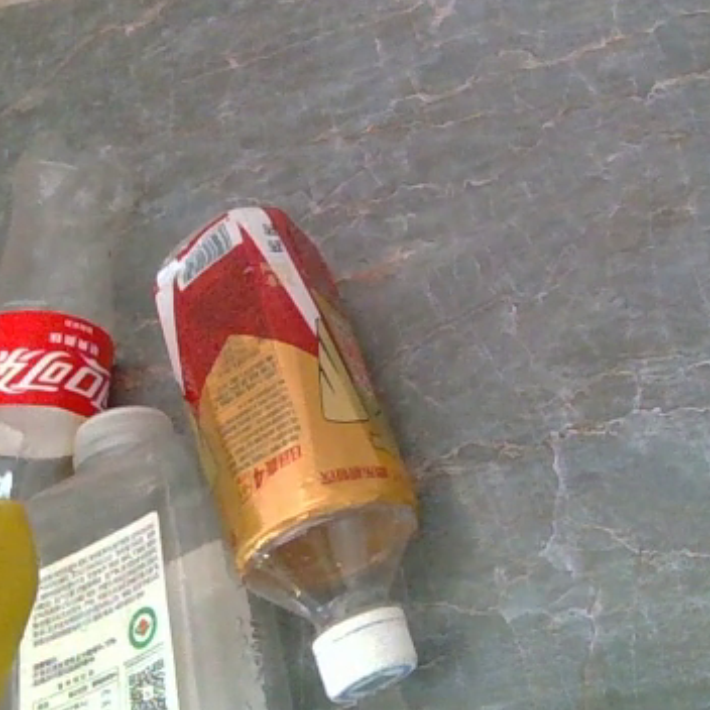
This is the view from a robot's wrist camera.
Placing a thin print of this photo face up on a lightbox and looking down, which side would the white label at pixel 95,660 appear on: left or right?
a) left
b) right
a

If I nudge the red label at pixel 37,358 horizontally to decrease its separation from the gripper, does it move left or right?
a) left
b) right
b

